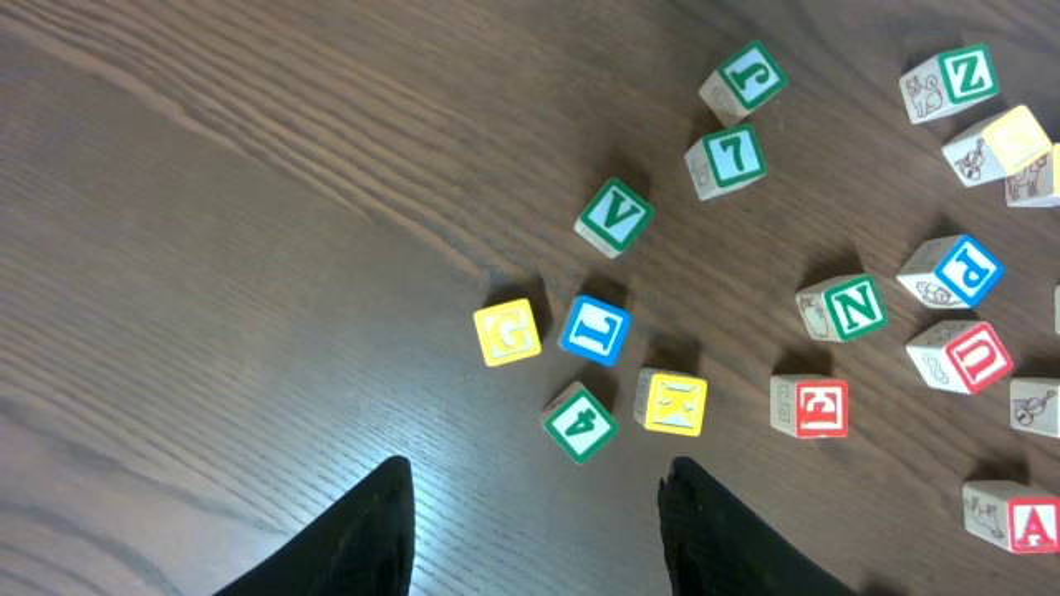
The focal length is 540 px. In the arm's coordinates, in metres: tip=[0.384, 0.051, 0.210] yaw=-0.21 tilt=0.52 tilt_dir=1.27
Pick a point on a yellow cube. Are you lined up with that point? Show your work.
Yellow cube: pixel (505, 328)
Going straight down, the gripper lands at: (512, 378)
Error right in the picture ~ -0.004 m
Error up in the picture ~ 0.028 m
Picture right, in the arm's axes = (cos(yaw), sin(yaw)) = (cos(-0.21), sin(-0.21)) = (0.978, -0.208)
Picture up, in the arm's axes = (-sin(yaw), cos(yaw)) = (0.208, 0.978)
Move = error right * picture right + error up * picture up = -0.004 * (0.978, -0.208) + 0.028 * (0.208, 0.978) = (0.002, 0.028) m
Goal = tip + move = (0.384, 0.051) + (0.002, 0.028) = (0.386, 0.079) m
Length of the move = sqrt(0.002**2 + 0.028**2) = 0.028 m
Lined up (within 0.02 m)? 0.028 >= 0.02, so no
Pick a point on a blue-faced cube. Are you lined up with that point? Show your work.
Blue-faced cube: pixel (598, 323)
Going straight down, the gripper lands at: (512, 378)
Error right in the picture ~ 0.045 m
Error up in the picture ~ 0.031 m
Picture right, in the arm's axes = (cos(yaw), sin(yaw)) = (cos(-0.21), sin(-0.21)) = (0.978, -0.208)
Picture up, in the arm's axes = (-sin(yaw), cos(yaw)) = (0.208, 0.978)
Move = error right * picture right + error up * picture up = 0.045 * (0.978, -0.208) + 0.031 * (0.208, 0.978) = (0.050, 0.021) m
Goal = tip + move = (0.384, 0.051) + (0.050, 0.021) = (0.434, 0.072) m
Length of the move = sqrt(0.050**2 + 0.021**2) = 0.054 m
Lined up (within 0.02 m)? 0.054 >= 0.02, so no
